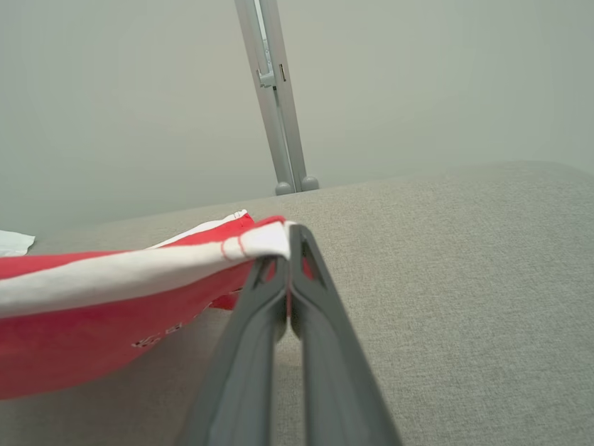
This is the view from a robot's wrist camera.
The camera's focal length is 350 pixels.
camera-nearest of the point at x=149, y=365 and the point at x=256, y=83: The point at x=149, y=365
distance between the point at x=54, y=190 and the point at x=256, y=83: 56.2 cm
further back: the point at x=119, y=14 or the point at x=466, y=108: The point at x=466, y=108
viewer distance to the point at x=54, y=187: 80.2 cm
